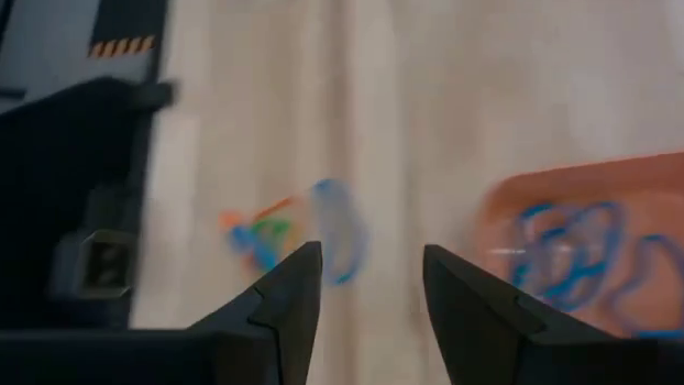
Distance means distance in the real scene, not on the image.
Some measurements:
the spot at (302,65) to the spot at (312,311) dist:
26 centimeters
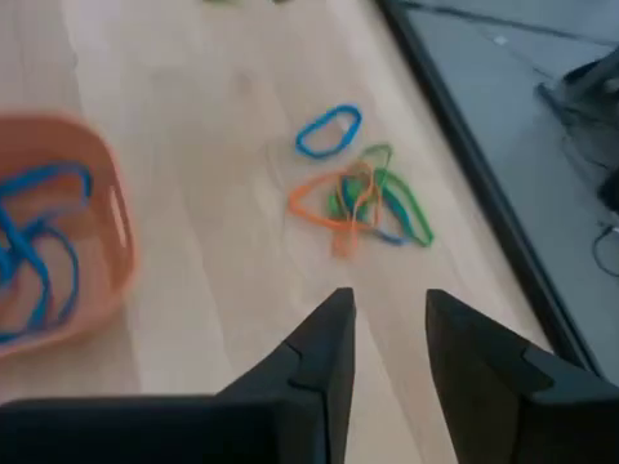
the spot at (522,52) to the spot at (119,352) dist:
296 centimeters
